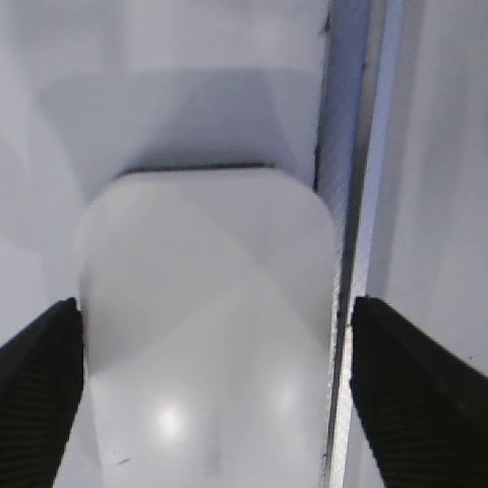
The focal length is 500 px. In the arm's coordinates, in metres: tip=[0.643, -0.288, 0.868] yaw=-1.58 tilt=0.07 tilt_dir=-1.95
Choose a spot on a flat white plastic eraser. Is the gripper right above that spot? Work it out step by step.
Flat white plastic eraser: pixel (208, 326)
Spot straight below the gripper: (214, 317)
Gap right in the picture: about -0.001 m
Gap up in the picture: about -0.003 m
Picture right, in the arm's axes = (cos(yaw), sin(yaw)) = (cos(-1.58), sin(-1.58)) = (-0.009, -1.000)
Picture up, in the arm's axes = (-sin(yaw), cos(yaw)) = (1.000, -0.009)
Move = gap right * picture right + gap up * picture up = -0.001 * (-0.009, -1.000) + (-0.003) * (1.000, -0.009) = (-0.003, 0.001) m
New position = tip + move = (0.643, -0.288) + (-0.003, 0.001) = (0.640, -0.287) m
Distance to move = sqrt((-0.003)^2 + 0.001^2) = 0.003 m
Lined up (within 0.02 m)? 0.003 < 0.02, so yes
